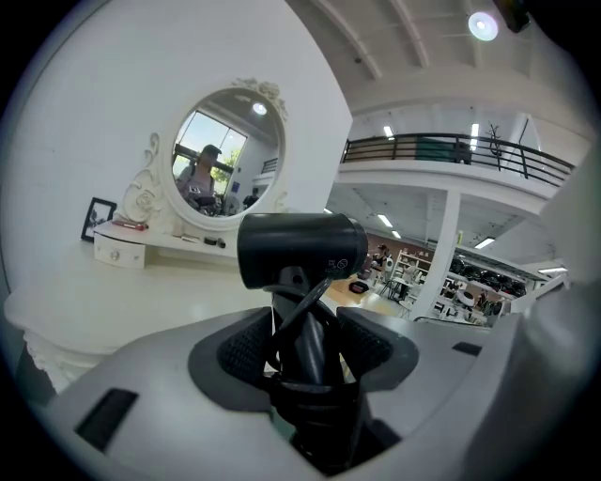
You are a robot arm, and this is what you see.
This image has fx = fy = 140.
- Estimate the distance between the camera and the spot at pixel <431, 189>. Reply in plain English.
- The camera is 194.9 cm from the spot at pixel <431, 189>.
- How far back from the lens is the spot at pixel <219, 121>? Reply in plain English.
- Its depth is about 42.9 cm.
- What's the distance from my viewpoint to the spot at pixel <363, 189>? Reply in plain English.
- Estimated at 333.4 cm.
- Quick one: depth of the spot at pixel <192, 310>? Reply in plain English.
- It's about 27.3 cm away.
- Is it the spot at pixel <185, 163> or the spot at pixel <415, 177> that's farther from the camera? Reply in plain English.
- The spot at pixel <415, 177> is farther.
